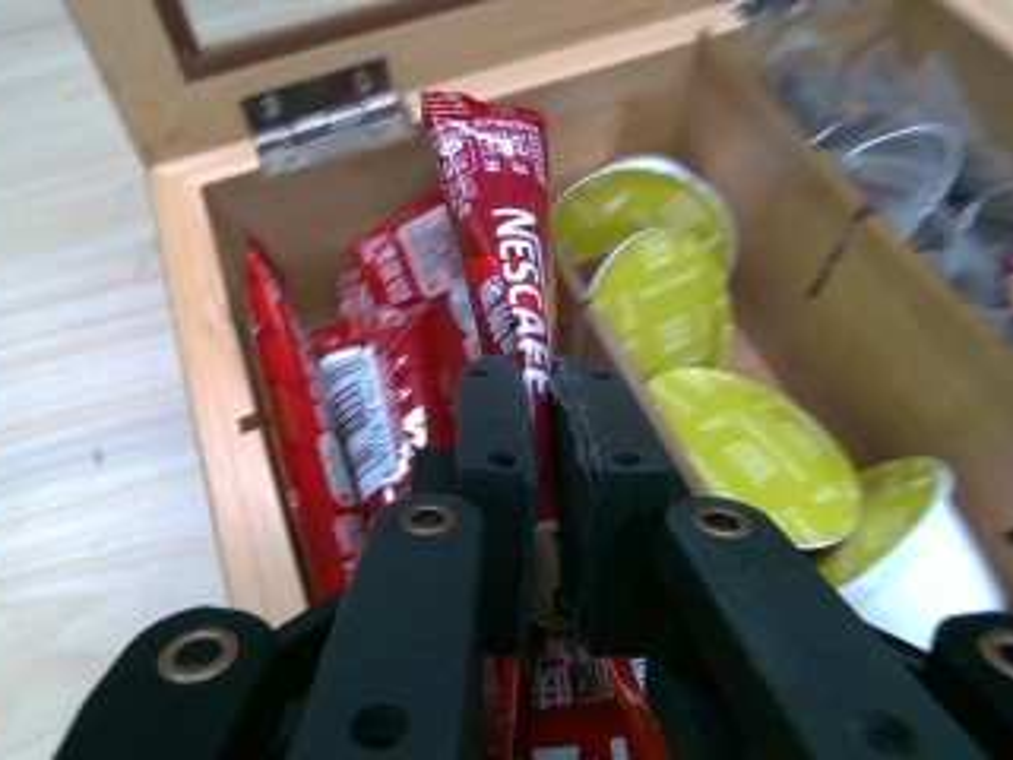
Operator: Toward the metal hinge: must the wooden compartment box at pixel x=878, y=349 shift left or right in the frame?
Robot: left
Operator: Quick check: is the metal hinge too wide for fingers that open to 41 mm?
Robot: nope
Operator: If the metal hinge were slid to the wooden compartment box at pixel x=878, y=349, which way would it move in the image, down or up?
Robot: down
